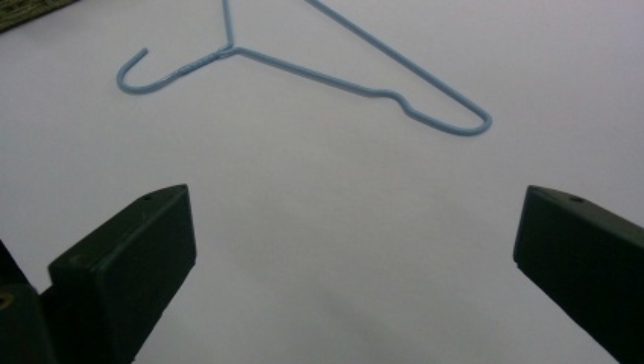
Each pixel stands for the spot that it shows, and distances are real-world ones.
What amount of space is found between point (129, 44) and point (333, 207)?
0.841 feet

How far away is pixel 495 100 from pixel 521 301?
0.15m

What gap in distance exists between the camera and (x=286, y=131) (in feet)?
0.78

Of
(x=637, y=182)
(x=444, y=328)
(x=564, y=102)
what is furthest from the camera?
(x=564, y=102)

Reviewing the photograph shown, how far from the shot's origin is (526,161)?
214 mm

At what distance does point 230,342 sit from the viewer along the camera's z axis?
162mm

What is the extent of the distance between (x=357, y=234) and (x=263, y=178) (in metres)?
0.07

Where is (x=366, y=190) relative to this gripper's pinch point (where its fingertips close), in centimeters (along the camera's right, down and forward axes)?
(2.0, -0.1, 9.5)

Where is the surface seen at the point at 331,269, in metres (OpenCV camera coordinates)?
(0.006, 0.048, 0.181)

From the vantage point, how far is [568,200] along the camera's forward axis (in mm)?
80

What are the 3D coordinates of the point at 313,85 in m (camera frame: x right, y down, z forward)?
(-0.006, -0.077, 0.265)

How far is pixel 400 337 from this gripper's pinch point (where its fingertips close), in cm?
8.9

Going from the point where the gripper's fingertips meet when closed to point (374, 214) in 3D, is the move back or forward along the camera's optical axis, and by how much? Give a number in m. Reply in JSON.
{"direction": "forward", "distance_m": 0.086}

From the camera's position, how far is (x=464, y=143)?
0.739 ft

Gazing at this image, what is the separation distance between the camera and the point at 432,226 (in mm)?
192

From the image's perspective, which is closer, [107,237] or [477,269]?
[107,237]

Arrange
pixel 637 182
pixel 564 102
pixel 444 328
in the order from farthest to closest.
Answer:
pixel 564 102
pixel 637 182
pixel 444 328

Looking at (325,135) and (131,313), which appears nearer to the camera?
(131,313)

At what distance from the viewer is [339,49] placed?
28.9cm

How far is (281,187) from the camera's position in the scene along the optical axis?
21.2 cm

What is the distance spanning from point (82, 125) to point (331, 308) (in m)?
0.23

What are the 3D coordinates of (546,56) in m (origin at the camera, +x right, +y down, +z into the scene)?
(0.186, -0.104, 0.272)

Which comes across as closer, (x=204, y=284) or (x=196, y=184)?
(x=204, y=284)

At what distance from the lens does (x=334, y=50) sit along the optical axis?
0.29 meters

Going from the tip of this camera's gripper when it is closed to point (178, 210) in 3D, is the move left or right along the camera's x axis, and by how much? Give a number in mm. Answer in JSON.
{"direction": "left", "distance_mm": 44}

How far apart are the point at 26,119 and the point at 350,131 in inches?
9.88

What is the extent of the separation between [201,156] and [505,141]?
0.685 ft
